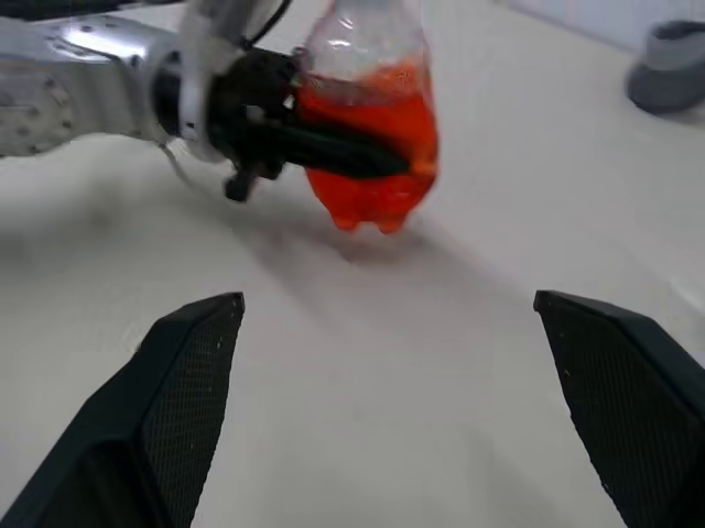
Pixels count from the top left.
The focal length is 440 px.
What's the camera depth reading for the red-orange drink at pixel column 383, row 200, in cm? A rough figure will do. Reply in plain English.
Approximately 26 cm.
Tell me how far it is between the surface at column 655, row 339 and the red-orange drink at pixel column 383, row 200. Report lengths in cm. A rough figure will do. Reply in plain English.
Straight line: 20 cm.
depth check: the surface at column 655, row 339 vs the surface at column 561, row 304, which is farther
Reply in plain English.
The surface at column 561, row 304, it's more distant.
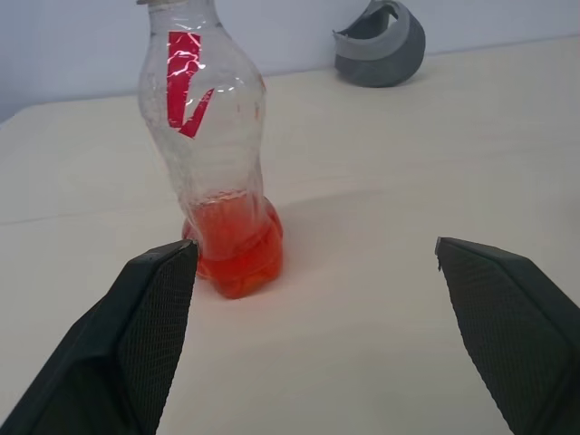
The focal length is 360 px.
What's the camera depth reading for the drink at pixel column 234, row 250, in cm? A rough figure will do. Reply in plain English.
Approximately 19 cm.
Tell me how far it is between the surface at column 205, row 267 and the drink at pixel column 234, row 250. Report lengths in cm. A rough figure will do. Reply in plain English.
Straight line: 2 cm.
depth check: the surface at column 208, row 89 vs the surface at column 205, row 267, which is farther
Reply in plain English.
The surface at column 205, row 267, it's more distant.
